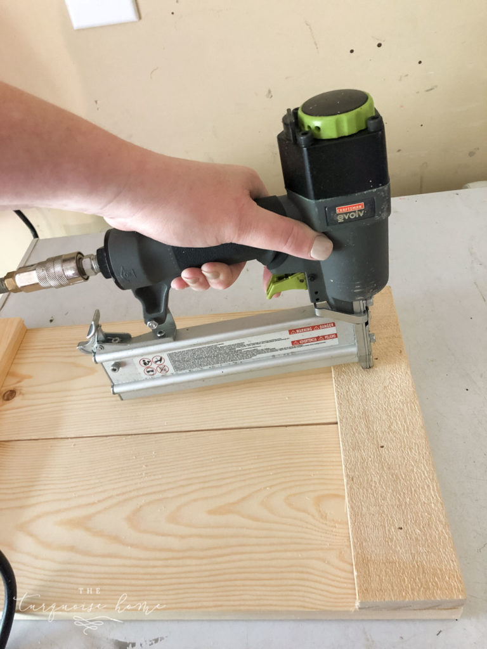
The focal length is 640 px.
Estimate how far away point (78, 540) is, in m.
0.55
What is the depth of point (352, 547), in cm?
50.2
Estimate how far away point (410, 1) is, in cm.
73.8
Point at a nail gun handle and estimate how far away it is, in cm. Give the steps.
Location: (169, 260)
Edges: (99, 266), (284, 213)
Size in the image = sqrt((284 - 99)**2 + (266 - 213)**2) = 192 px
Physical size ~ 16.3 cm
Distance from the camera = focal length * physical size / size in the image = 640 * 16.3 / 192 = 54.3 cm
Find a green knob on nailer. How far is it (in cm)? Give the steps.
Location: (336, 113)
Edges: (298, 122), (373, 106)
Size in the image = sqrt((373 - 298)**2 + (122 - 106)**2) = 77 px
Physical size ~ 5.5 cm
Distance from the camera = focal length * physical size / size in the image = 640 * 5.5 / 77 = 45.7 cm
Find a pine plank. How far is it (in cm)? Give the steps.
Location: (393, 480)
Edges: (377, 296), (411, 607)
Size in the image = sqrt((411 - 377)**2 + (607 - 296)**2) = 313 px
Physical size ~ 25.9 cm
Distance from the camera = focal length * physical size / size in the image = 640 * 25.9 / 313 = 53.0 cm
